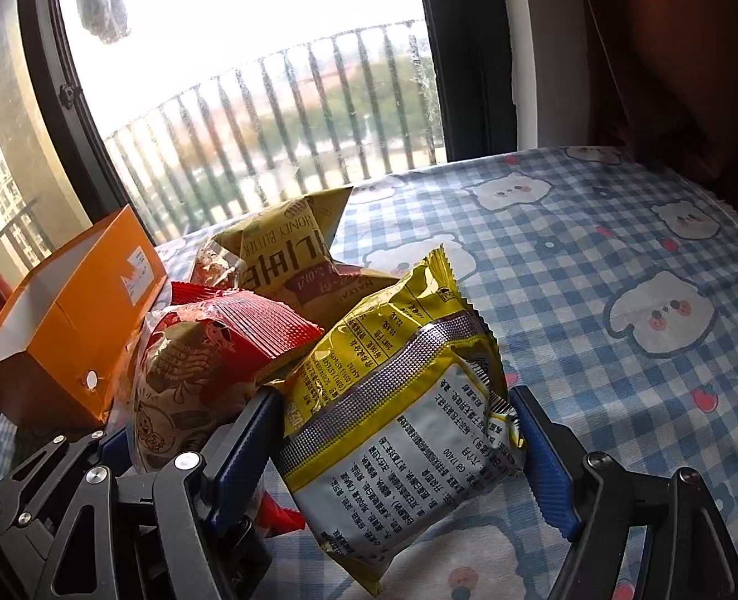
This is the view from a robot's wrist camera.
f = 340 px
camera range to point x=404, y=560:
0.140 m.
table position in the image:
x=646, y=231
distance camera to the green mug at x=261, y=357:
No green mug in view.
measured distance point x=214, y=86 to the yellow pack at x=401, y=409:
2.168 m.
